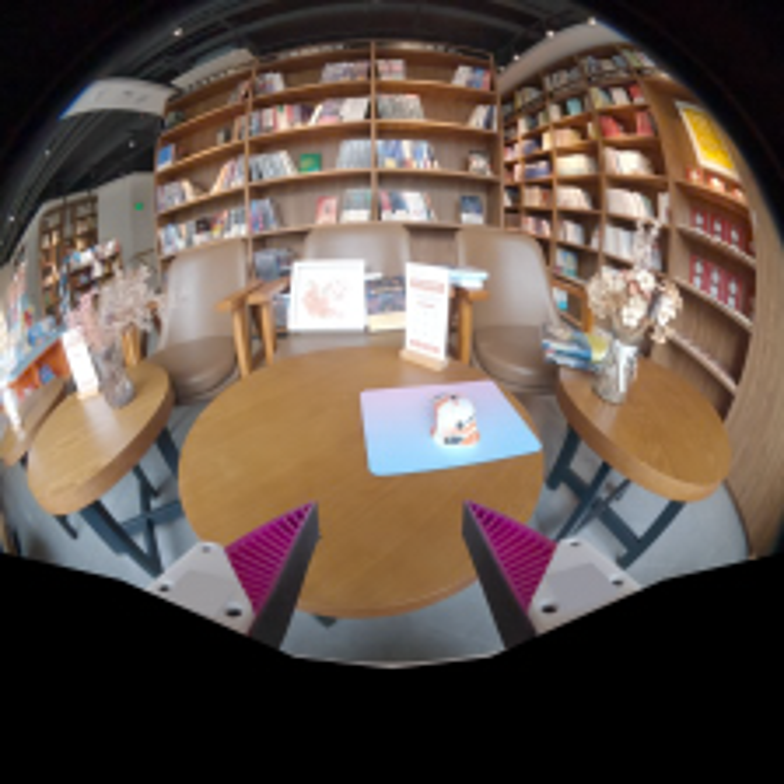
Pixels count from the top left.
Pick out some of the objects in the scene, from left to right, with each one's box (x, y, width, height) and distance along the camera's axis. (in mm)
- brown leather chair: [147, 238, 101, 168]; 1017 mm
- round wooden side table: [182, 346, 360, 270]; 457 mm
- white framed picture: [287, 259, 81, 73]; 1094 mm
- book: [298, 154, 24, 18]; 1626 mm
- brown leather chair: [301, 224, 109, 52]; 1126 mm
- book: [315, 196, 25, 28]; 1862 mm
- book: [364, 276, 42, 56]; 1096 mm
- white sign stand: [399, 262, 53, 109]; 583 mm
- brown leather chair: [455, 228, 105, 164]; 1160 mm
- book: [458, 196, 28, 28]; 1814 mm
- book: [469, 150, 21, 25]; 1589 mm
- book: [542, 322, 67, 42]; 683 mm
- glass vase: [592, 332, 52, 74]; 494 mm

